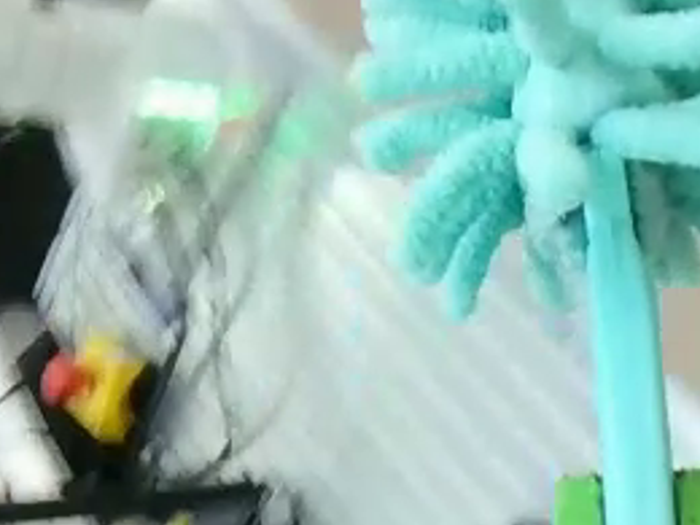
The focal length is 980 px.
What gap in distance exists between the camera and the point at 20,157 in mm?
2106

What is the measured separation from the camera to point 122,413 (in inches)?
35.65

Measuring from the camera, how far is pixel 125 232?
93.8cm

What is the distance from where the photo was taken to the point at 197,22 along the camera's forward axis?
2.874 ft

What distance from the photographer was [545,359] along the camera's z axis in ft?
2.07

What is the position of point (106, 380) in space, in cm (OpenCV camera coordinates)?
(-22.8, 10.8, 88.8)

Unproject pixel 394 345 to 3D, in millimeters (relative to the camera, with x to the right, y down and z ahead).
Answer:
(32, 62, 725)

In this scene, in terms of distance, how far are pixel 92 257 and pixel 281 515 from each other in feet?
1.21

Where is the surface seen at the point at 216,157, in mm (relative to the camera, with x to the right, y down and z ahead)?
(-118, -91, 852)

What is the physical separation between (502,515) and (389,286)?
0.19 meters

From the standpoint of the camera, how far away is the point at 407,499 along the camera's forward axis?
697 mm

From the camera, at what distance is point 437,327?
0.70 m

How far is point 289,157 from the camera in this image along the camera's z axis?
0.82m

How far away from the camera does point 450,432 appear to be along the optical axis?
2.229 ft
